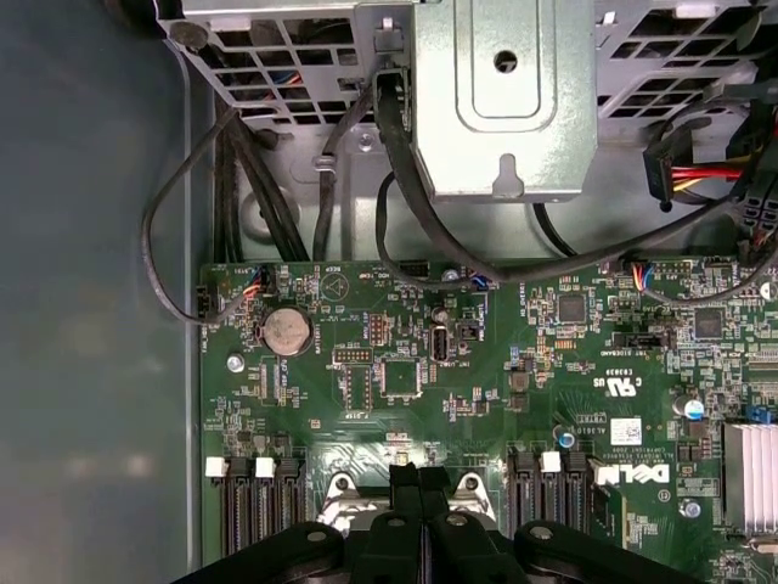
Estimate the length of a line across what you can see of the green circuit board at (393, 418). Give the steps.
Real span: about 22.6 cm
Opposite edges: (201, 416), (722, 424)
Apparent span = sqrt((722 - 201)^2 + (424 - 416)^2) = 521 px
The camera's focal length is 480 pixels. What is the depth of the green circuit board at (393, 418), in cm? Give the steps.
Distance from the camera = focal length * real span / apparent span = 480 * 22.6 / 521 = 20.8 cm
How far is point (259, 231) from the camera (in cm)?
22.8
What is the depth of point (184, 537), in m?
0.200
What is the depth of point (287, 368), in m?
0.211
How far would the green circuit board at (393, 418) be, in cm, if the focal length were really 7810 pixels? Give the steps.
Distance from the camera = focal length * real span / apparent span = 7810 * 22.6 / 521 = 338.8 cm
